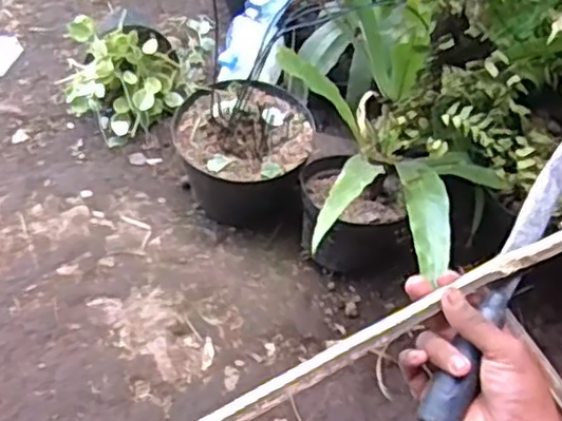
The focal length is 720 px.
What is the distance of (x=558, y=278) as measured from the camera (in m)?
1.26

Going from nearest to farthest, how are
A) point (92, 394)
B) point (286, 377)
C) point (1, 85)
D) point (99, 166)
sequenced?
point (286, 377)
point (92, 394)
point (99, 166)
point (1, 85)

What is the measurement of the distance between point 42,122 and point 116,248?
1.156 ft

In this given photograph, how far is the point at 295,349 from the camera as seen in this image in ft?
3.64

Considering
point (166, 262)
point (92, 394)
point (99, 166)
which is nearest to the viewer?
point (92, 394)

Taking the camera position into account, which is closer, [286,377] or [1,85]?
[286,377]

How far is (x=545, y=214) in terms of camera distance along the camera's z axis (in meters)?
0.56

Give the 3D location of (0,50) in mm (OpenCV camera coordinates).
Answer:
(-597, -342, 1493)

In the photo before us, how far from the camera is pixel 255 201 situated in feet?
3.94

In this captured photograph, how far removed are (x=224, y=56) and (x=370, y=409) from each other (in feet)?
2.28

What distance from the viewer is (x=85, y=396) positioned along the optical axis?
102.4 centimetres

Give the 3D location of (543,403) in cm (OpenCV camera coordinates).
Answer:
(17.1, 12.6, 47.9)

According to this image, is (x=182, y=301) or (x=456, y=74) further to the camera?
(x=182, y=301)

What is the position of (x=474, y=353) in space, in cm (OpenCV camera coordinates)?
(13.5, 10.1, 51.1)

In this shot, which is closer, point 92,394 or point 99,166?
point 92,394

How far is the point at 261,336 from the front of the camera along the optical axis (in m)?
1.10

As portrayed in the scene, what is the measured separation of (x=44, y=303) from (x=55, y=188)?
0.23 meters

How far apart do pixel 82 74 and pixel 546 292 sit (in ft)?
2.90

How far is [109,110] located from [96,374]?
21.52 inches

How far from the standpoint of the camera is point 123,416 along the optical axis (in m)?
1.01

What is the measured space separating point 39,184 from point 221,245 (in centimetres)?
35.1

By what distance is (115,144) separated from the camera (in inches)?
52.07

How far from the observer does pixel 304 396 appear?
1.06m
